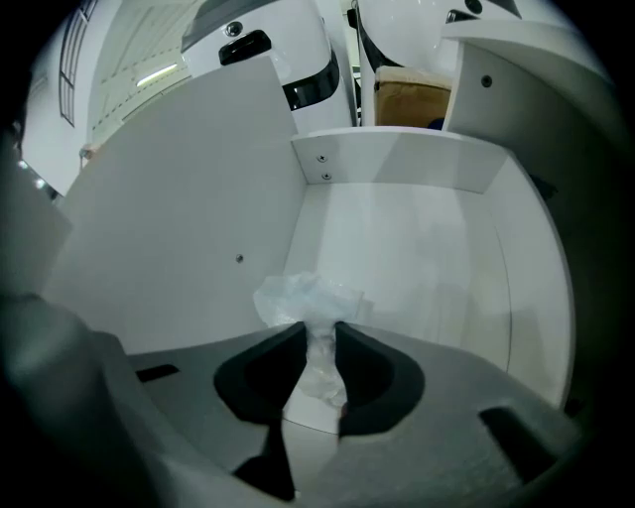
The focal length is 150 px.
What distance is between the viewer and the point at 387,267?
0.504 ft

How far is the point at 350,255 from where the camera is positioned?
0.168 m

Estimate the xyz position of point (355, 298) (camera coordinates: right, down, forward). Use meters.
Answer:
(0.028, 0.038, 0.110)

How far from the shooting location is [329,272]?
0.166 m

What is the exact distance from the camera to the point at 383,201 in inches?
7.15

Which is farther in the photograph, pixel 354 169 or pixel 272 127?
pixel 354 169

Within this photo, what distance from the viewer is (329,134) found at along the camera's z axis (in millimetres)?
149

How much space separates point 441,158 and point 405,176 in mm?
52

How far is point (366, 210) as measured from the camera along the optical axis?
183mm

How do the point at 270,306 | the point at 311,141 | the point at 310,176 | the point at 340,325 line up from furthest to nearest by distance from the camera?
the point at 310,176 → the point at 311,141 → the point at 270,306 → the point at 340,325

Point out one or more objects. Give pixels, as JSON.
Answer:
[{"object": "open white desk drawer", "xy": [179, 197]}]

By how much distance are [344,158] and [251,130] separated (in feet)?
0.378

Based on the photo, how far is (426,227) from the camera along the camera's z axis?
0.157 metres

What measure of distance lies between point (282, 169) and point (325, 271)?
128 mm

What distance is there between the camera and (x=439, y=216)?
15.7cm

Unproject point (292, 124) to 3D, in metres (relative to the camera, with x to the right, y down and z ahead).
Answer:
(-0.036, -0.167, 0.163)

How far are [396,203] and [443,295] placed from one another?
0.403ft
